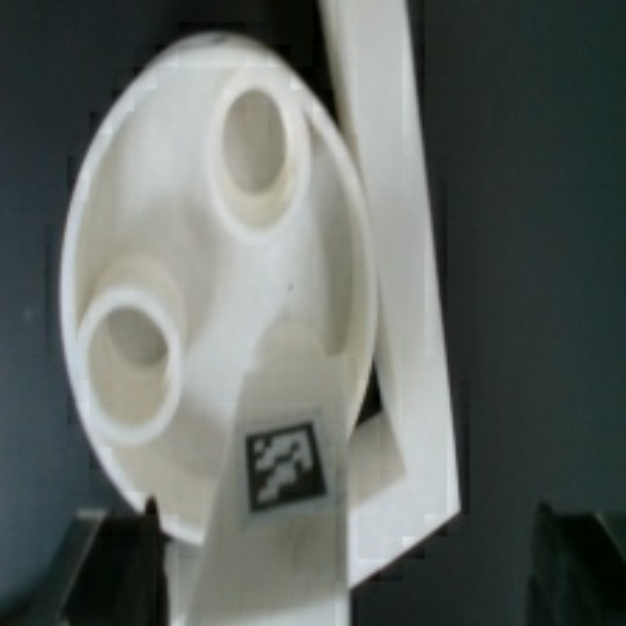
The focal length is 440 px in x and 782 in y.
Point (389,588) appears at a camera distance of 22 cm.
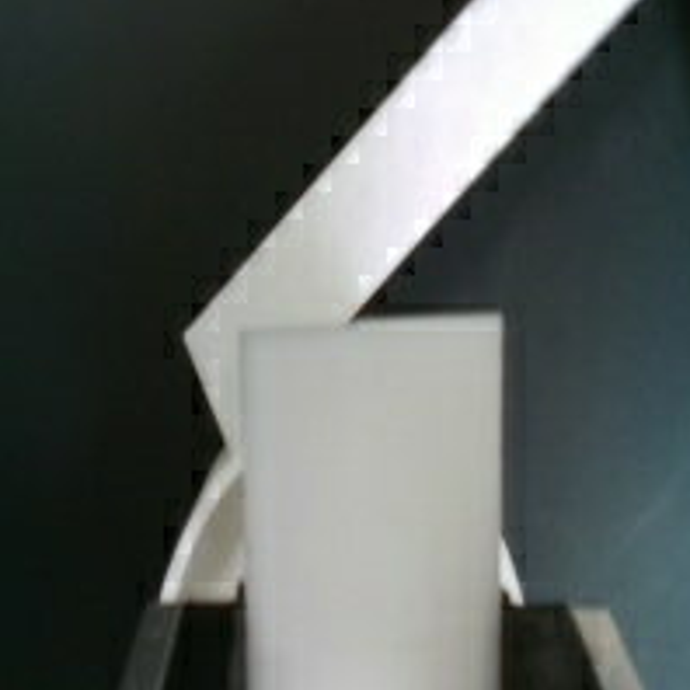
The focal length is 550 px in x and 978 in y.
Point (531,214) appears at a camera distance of 16 cm.
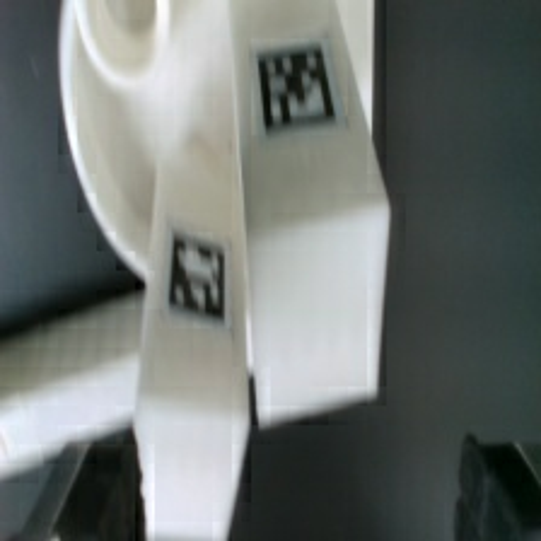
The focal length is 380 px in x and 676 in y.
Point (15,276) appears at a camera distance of 19 cm.
